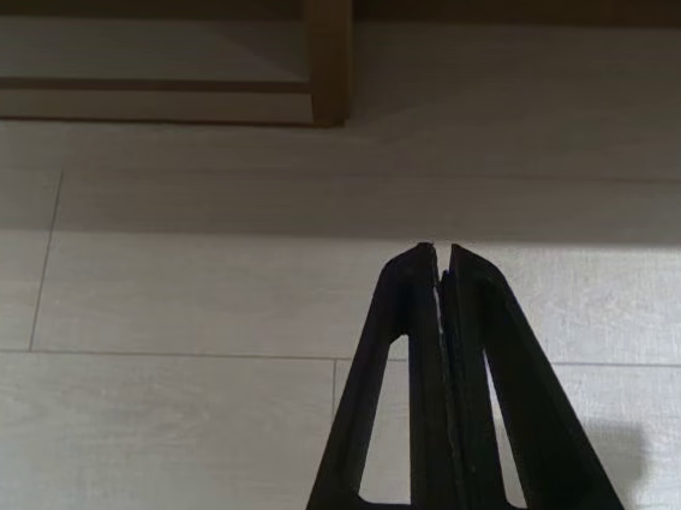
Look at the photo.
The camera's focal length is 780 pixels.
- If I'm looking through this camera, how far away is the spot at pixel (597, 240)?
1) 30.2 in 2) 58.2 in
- 1
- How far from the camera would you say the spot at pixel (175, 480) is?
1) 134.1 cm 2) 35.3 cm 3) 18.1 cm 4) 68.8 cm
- 4
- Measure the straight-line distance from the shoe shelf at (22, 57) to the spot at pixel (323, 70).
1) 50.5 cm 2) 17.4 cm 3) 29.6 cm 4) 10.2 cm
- 3
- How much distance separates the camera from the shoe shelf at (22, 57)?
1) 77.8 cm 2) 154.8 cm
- 1
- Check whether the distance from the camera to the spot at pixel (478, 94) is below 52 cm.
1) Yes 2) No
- 2
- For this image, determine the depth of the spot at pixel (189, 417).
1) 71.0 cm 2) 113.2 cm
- 1
